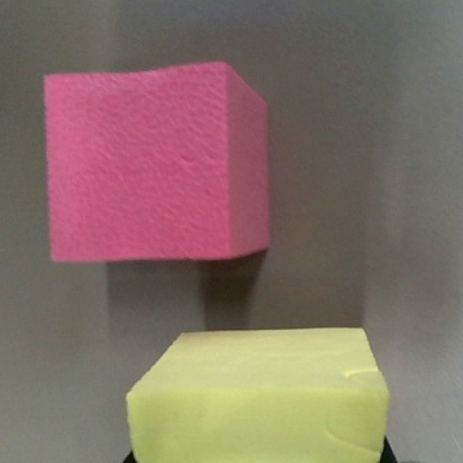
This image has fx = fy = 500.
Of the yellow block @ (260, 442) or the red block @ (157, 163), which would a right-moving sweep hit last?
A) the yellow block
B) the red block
A
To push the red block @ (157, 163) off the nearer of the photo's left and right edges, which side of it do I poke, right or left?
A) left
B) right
B
